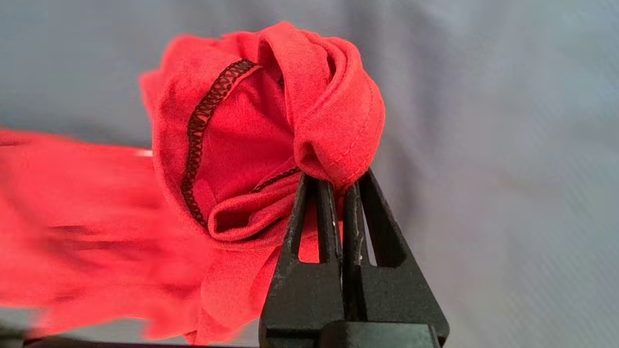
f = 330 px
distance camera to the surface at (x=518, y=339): 12.3 inches
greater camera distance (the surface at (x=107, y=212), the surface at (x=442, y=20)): the surface at (x=442, y=20)
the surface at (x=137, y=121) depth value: 10.1 inches
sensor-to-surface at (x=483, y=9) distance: 12.1 inches
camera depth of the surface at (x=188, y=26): 10.2 inches
